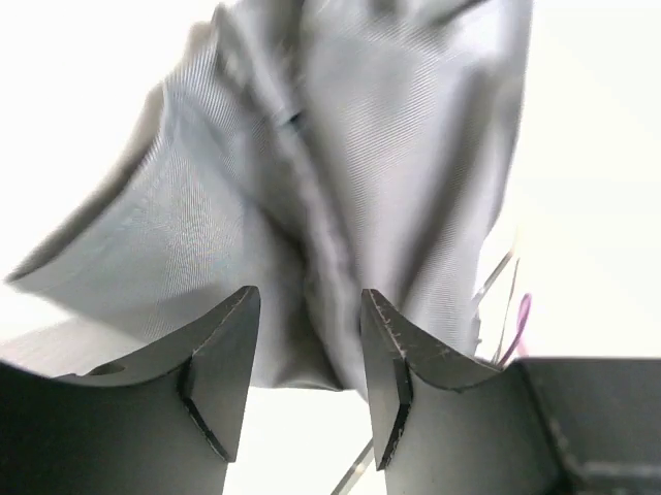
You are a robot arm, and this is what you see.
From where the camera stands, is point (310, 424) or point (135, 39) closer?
point (135, 39)
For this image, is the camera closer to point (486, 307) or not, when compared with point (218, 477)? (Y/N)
N
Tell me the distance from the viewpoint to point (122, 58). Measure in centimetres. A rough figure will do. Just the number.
12
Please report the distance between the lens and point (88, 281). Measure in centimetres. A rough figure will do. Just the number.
13
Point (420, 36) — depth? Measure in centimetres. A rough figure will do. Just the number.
17
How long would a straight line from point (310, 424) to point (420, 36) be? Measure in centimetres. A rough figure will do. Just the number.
24
